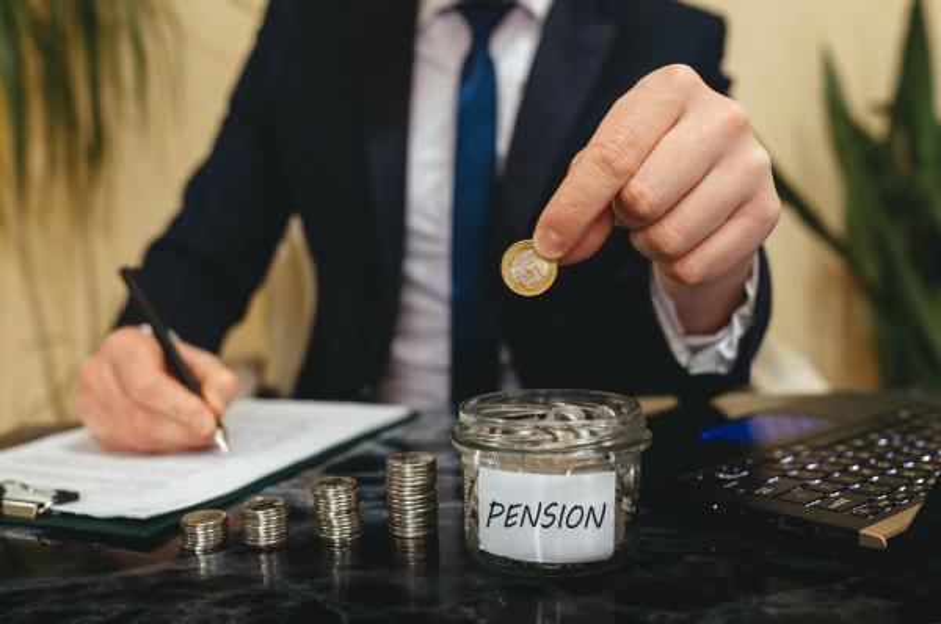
Given 110 centimetres, is the laptop at (x=822, y=469) nearer the camera than that?
Answer: yes
Along the viewing direction, how far away is the jar of coins at (x=551, y=478)? Report lengths in centimeters.
Answer: 50.6
Depth reading at the black pen at (x=168, y=347)? Report lengths in centimeters.
Answer: 74.1
